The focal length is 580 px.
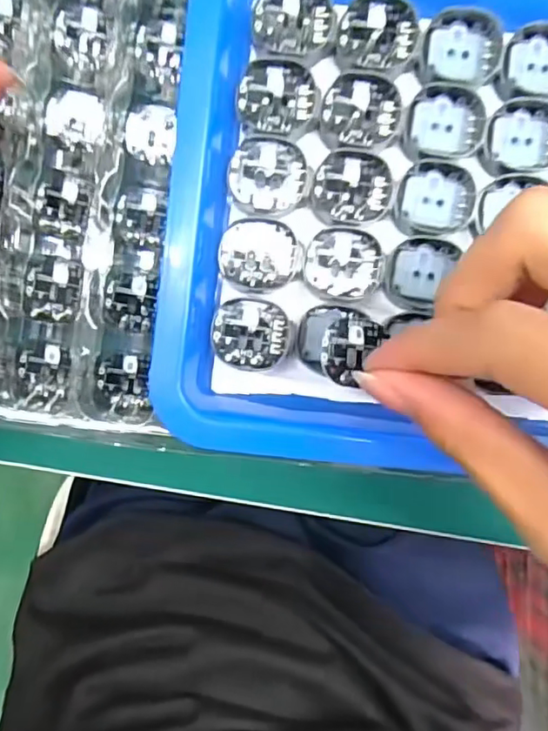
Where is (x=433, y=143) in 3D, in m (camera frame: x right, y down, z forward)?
(0.057, -0.080, 0.207)

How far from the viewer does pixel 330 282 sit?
8.08 inches

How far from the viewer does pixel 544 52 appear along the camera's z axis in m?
0.207

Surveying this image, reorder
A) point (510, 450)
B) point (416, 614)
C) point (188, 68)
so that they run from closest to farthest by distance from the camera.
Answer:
point (510, 450)
point (188, 68)
point (416, 614)

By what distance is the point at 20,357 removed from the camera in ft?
0.742

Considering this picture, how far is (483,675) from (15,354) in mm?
322

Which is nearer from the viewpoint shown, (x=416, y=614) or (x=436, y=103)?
(x=436, y=103)

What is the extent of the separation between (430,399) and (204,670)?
0.231 m

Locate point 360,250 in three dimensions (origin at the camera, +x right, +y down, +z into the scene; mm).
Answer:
(31, -41, 205)

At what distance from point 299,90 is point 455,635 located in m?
0.302

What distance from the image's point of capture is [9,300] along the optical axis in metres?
0.225

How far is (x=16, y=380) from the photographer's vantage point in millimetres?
226

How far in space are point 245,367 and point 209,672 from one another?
0.634 feet

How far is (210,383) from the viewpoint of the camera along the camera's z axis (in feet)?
0.689

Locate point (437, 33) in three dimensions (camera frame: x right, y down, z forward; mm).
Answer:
(58, -118, 205)

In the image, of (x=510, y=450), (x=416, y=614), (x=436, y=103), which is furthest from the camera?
(x=416, y=614)

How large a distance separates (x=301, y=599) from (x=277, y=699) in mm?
51

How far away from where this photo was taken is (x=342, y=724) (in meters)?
0.293

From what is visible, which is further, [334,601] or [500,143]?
[334,601]

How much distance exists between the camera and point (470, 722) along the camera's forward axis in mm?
314

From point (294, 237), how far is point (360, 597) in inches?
8.64

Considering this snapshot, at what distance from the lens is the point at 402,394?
157mm

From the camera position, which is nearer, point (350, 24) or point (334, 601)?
point (350, 24)
